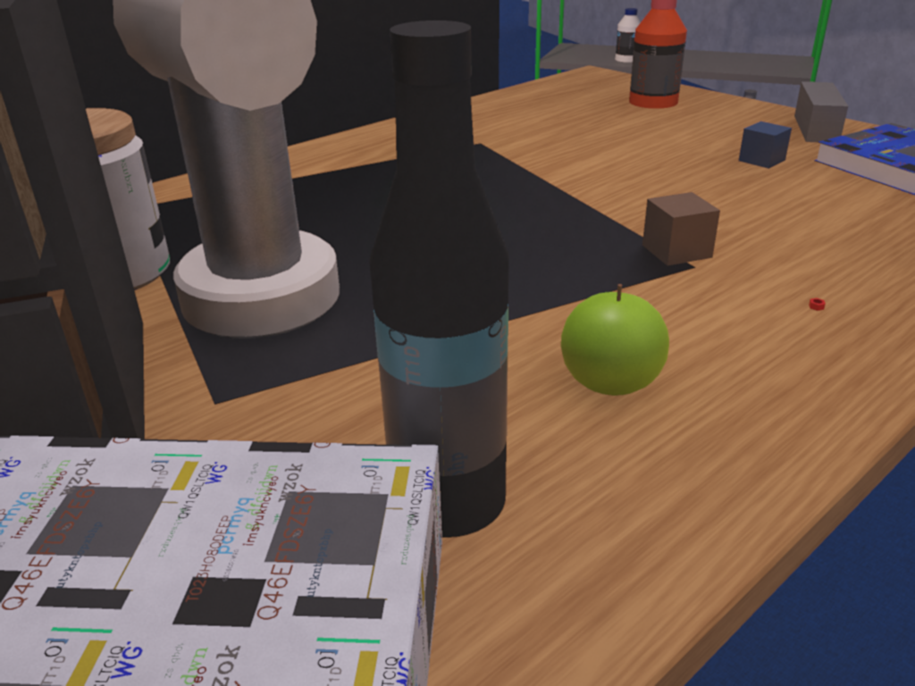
Seen from the camera, the surface at (214, 577) lies at a depth of 11.6 in.
Seen from the camera, the block at (820, 111) lies at a depth of 34.0 in.
Seen from the camera, the bottle at (658, 57) lies at a depth of 38.3 in.
Seen from the camera, the surface at (1, 277) lies at a depth of 14.1 in.
